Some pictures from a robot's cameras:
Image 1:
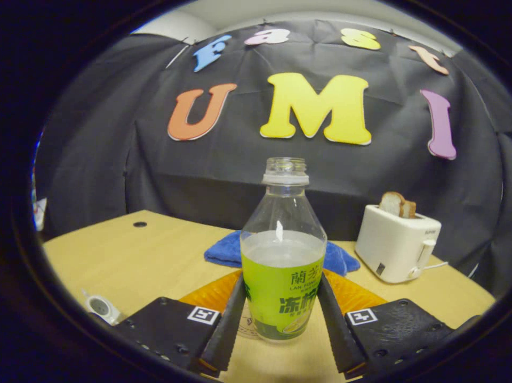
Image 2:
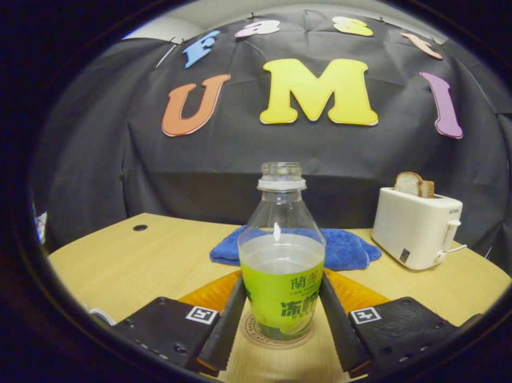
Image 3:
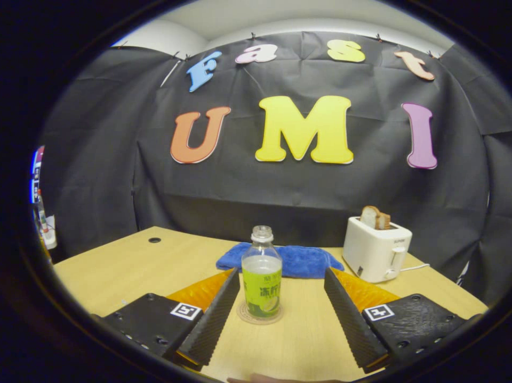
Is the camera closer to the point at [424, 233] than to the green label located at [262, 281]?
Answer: no
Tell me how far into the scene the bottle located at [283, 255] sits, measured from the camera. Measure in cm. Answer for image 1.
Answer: 9.3 centimetres
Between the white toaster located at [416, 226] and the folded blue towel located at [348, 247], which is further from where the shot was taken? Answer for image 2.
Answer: the folded blue towel
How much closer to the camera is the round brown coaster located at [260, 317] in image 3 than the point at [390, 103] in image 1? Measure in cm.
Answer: 13.1 centimetres
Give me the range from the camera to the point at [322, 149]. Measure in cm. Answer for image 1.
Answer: 48.3 centimetres
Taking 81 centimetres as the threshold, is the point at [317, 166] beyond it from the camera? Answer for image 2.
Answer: no
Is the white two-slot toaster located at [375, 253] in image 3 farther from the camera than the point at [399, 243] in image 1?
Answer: yes
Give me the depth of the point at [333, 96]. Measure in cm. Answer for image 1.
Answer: 44.7 centimetres
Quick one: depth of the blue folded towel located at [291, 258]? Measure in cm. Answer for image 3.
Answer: 46.4 centimetres
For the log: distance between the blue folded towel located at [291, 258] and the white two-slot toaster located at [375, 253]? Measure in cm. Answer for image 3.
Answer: 24.5 centimetres
